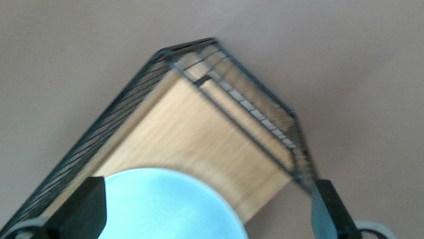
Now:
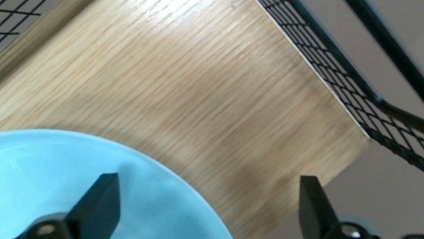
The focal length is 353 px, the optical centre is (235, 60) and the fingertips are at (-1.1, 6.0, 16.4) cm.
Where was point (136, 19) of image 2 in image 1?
[176, 112]
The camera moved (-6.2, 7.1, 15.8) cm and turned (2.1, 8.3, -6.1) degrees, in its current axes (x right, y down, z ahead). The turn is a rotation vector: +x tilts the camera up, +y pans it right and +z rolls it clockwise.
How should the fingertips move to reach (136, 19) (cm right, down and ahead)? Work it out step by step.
In image 1: (176, 112)
Lens distortion: small
Without the rotation = (176, 112) rotated by (-2.1, -8.3, 6.1) degrees = (115, 118)
Shift in y = 118 - 19 = 99 px
Pixels from centre = 118 - 60 = 58 px
Depth = (focal length × move down - pixels from centre × move ahead) / shift = (353 × 7.1 - 58 × 15.8) / 99 = (2506.3 - 916.4) / 99 = 1589.9 / 99 = 16.1 cm
Right of the camera = (x - centre x) × depth / focal length = (136 - 235) × 16.1 / 353 = -4.5 cm
Down from the camera = (y - centre y) × depth / focal length = (19 - 60) × 16.1 / 353 = -1.9 cm
Offset = (right, down, depth) - fingertips = (-4.5, -1.9, 16.1) - (-1.1, 6.0, 16.4) = (-3.4, -7.9, -0.3) cm
Between the fingers? no
